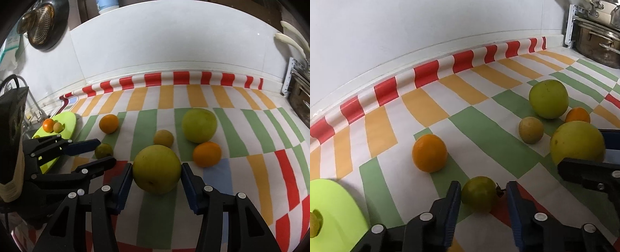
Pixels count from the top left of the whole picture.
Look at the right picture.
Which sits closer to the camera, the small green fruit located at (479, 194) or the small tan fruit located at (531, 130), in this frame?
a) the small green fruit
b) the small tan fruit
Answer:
a
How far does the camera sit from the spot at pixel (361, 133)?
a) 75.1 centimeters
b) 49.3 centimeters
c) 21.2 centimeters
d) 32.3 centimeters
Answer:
c
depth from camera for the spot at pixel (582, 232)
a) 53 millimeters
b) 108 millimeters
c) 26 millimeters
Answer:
a
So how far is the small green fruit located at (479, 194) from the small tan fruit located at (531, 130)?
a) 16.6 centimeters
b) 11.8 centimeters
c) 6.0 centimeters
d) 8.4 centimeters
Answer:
d
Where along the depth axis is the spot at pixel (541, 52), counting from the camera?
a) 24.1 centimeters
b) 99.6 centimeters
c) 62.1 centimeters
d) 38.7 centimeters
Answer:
d
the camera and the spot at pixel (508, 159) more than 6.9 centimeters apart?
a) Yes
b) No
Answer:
a
